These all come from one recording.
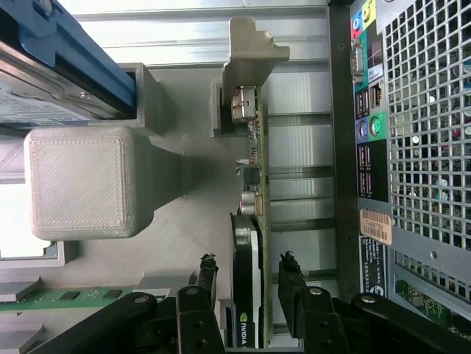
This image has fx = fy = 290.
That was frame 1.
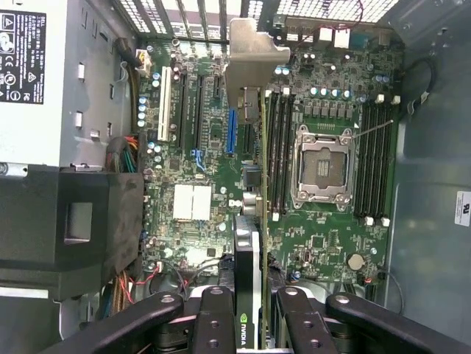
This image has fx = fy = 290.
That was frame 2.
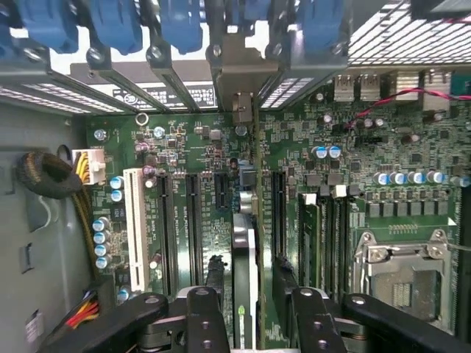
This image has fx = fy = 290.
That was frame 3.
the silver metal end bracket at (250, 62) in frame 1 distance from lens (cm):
9.5
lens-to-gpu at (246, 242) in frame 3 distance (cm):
14.0
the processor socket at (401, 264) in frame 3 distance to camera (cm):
21.5
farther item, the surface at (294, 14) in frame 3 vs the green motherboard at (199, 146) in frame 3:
green motherboard at (199, 146) in frame 3
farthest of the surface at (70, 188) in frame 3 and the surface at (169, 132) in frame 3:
surface at (169, 132) in frame 3
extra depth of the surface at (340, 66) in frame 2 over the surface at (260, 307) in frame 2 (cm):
22.6
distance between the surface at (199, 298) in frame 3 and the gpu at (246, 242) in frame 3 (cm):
4.5
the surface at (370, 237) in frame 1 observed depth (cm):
18.8
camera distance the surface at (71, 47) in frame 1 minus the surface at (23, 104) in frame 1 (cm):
-3.3
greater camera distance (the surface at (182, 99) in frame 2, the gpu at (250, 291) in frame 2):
surface at (182, 99) in frame 2
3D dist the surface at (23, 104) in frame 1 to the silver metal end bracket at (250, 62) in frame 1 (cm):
11.1
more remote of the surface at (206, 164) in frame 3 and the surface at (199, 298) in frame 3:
surface at (206, 164) in frame 3
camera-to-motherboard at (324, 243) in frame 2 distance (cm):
36.3
